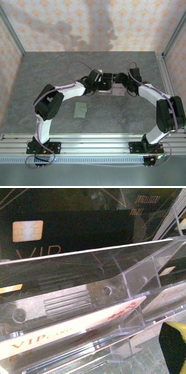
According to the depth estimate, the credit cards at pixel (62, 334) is 9.9 cm from the camera.
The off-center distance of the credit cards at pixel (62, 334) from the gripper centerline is 0.5 cm to the left.
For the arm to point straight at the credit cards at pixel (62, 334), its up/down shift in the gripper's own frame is 0.6 cm down.
